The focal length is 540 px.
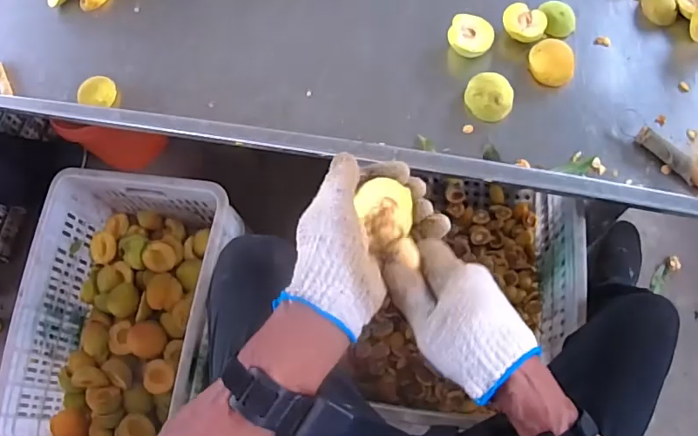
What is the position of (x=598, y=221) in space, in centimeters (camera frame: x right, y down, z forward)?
(36.6, 0.9, 72.7)

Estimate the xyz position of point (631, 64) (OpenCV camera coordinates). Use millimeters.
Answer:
(402, -210, 661)

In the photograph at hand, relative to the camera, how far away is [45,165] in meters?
1.223

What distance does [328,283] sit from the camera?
387mm

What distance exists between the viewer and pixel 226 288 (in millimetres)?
572

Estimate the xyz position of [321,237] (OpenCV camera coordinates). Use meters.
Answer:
(-0.020, 0.015, 0.396)

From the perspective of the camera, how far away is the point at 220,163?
3.745ft

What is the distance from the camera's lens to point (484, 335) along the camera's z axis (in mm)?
375

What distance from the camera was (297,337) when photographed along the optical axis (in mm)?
388

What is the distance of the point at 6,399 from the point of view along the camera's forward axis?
2.518 ft

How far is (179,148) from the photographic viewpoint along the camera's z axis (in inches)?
45.62

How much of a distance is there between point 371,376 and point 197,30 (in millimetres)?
637

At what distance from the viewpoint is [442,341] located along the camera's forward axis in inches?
15.09
